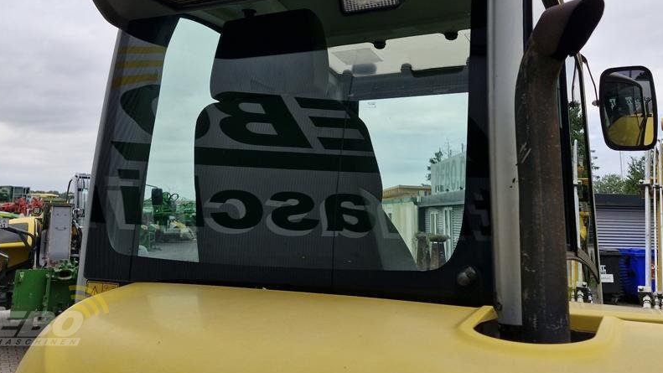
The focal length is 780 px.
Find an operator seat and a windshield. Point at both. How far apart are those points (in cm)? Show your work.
Operator seat: pixel (285, 157), depth ≈ 249.5 cm
Windshield: pixel (288, 146), depth ≈ 249.8 cm
Difference in the image plane ≈ 3.7 cm
Depth difference = 249.8 - 249.5 = 0.3 cm
Total distance = sqrt(difference in the image plane^2 + depth difference^2) = sqrt(3.7^2 + 0.3^2) = 3.7 cm
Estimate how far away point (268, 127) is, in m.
2.548
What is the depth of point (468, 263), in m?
2.112
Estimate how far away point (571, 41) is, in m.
1.829
